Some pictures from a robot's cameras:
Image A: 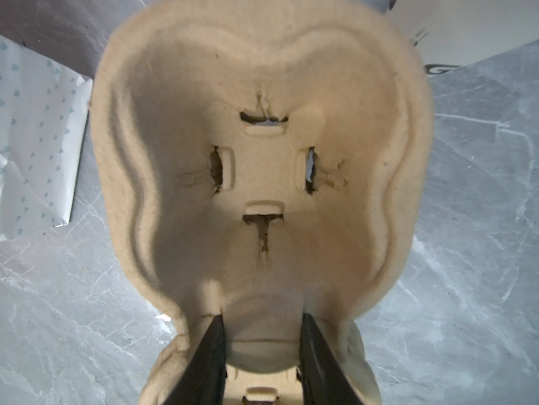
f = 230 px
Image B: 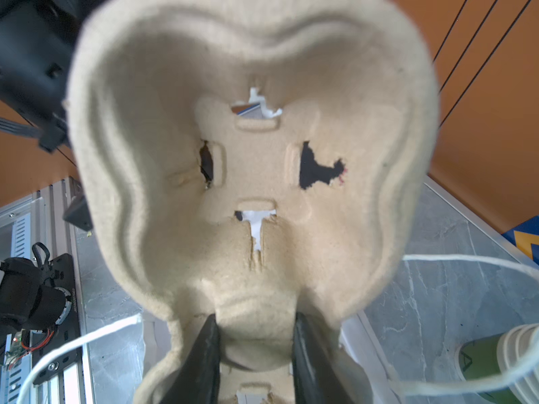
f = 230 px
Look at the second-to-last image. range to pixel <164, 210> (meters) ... 0.081
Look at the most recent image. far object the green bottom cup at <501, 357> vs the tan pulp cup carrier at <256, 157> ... green bottom cup
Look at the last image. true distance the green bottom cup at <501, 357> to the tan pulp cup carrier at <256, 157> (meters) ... 0.361
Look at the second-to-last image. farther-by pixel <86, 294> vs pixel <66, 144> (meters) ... 0.028
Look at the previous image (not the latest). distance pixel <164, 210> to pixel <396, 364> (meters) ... 0.224
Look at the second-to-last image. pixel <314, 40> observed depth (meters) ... 0.065
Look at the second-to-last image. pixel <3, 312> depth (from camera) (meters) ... 0.201
